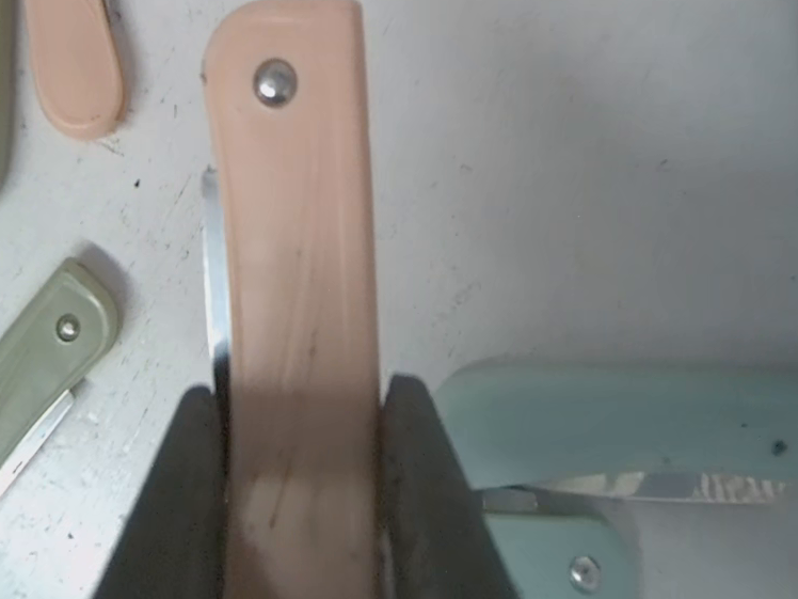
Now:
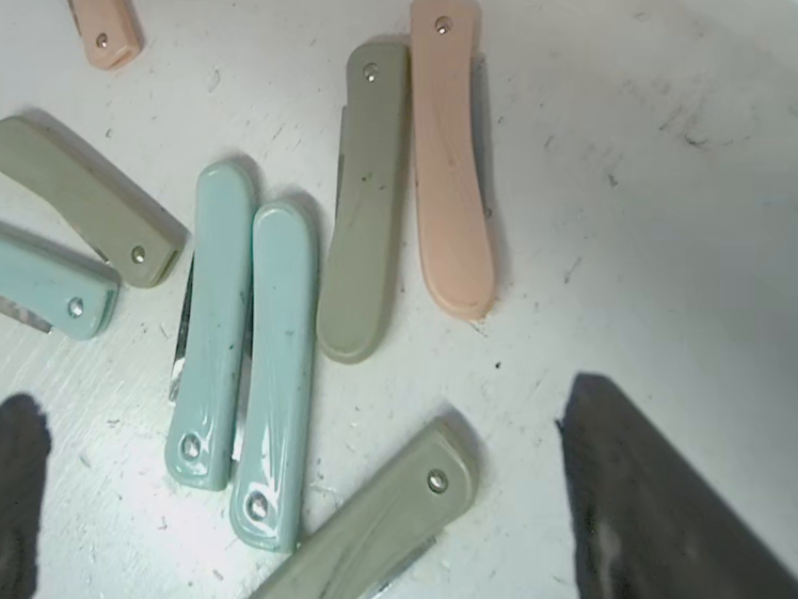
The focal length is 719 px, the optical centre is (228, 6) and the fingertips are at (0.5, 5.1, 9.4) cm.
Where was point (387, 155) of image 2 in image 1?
out of view
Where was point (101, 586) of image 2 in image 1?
out of view
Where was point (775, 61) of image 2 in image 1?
out of view
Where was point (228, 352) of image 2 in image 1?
out of view
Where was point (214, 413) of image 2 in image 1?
out of view
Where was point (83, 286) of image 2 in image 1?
out of view
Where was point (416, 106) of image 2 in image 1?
out of view
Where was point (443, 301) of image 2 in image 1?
[64, 125]
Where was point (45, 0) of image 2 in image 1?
out of view
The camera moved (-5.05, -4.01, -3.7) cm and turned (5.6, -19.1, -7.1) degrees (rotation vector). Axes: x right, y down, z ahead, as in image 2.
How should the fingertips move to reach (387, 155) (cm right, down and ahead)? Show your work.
Same point in image 1: out of view, so can't triangulate
Estimated depth ≈ 23.9 cm
Right of the camera ≈ 5.2 cm
Down from the camera ≈ 4.6 cm
From the fingertips = (right, down, depth) − fingertips = (5.2, 4.6, 23.9) − (0.5, 5.1, 9.4) = (4.7, -0.5, 14.5) cm
Between the fingers? no
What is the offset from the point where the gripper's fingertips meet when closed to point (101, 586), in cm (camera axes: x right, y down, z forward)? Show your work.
Same point in image 1: out of view, so can't triangulate
Estimated depth ≈ 22.7 cm
Right of the camera ≈ -4.1 cm
Down from the camera ≈ 17.1 cm
From the fingertips = (right, down, depth) − fingertips = (-4.1, 17.1, 22.7) − (0.5, 5.1, 9.4) = (-4.6, 12.0, 13.3) cm
Between the fingers? no
